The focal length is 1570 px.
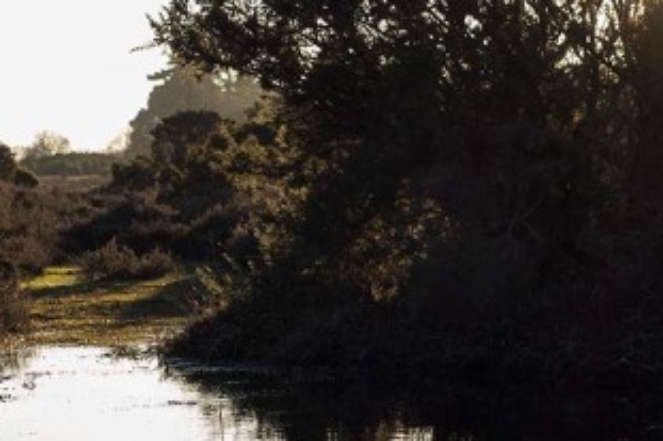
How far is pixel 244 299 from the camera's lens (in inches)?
1085

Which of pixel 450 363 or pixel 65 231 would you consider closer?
pixel 450 363

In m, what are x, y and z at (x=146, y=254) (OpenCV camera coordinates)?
(-5.11, 0.95, 43.71)

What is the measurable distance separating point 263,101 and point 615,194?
6.70 m

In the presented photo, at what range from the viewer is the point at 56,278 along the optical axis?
41097 mm

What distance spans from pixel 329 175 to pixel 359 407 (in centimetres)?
513

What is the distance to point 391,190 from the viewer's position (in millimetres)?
23757

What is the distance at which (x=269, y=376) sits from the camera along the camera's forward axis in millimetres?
24347

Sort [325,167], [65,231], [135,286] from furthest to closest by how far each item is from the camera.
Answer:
[65,231]
[135,286]
[325,167]

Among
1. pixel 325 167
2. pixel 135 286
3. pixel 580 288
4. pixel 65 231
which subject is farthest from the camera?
pixel 65 231

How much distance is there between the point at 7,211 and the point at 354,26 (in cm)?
2842

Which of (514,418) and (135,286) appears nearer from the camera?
(514,418)

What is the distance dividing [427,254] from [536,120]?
2.56 metres

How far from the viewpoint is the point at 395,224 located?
2398 cm

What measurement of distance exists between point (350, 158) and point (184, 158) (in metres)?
36.4

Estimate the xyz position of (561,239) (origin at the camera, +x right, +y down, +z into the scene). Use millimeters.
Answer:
(3489, 287, 23700)

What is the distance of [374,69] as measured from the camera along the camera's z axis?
79.6 feet

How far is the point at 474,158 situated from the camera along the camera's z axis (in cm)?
2294

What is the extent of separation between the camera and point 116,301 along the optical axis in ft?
117

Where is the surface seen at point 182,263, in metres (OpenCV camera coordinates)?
(-4.09, 1.17, 43.39)

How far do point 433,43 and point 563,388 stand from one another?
5767 mm

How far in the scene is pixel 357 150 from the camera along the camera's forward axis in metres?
24.1

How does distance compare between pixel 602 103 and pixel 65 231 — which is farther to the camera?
pixel 65 231
